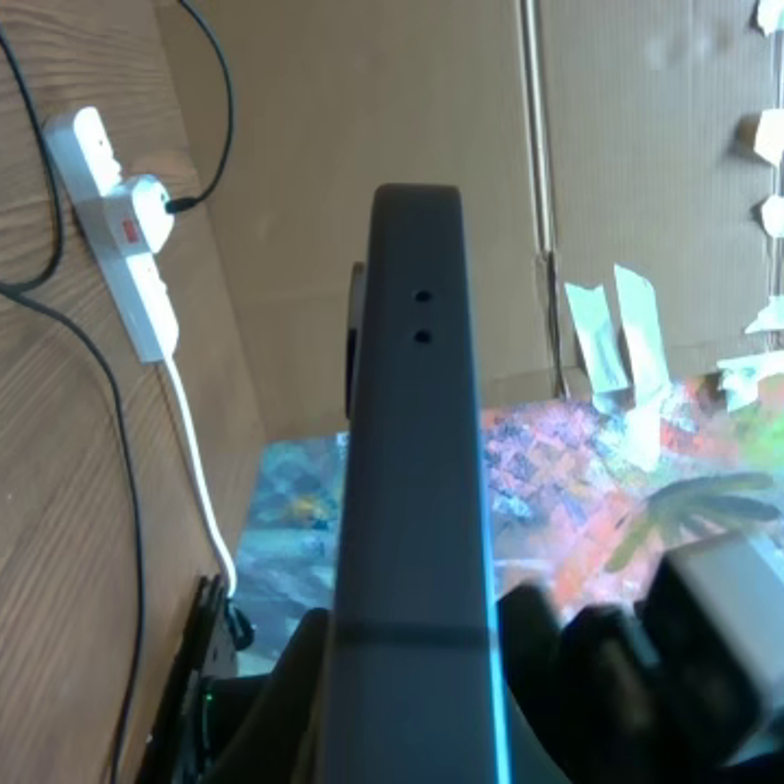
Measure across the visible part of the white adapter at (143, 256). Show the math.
Physical size ≈ 19.9 cm
Edges: (82, 109), (178, 338)
Size in the image = √((178 - 82)² + (338 - 109)²) = 248 px
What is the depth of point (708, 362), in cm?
102.0
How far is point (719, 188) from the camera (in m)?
0.921
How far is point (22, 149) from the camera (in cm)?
45.9
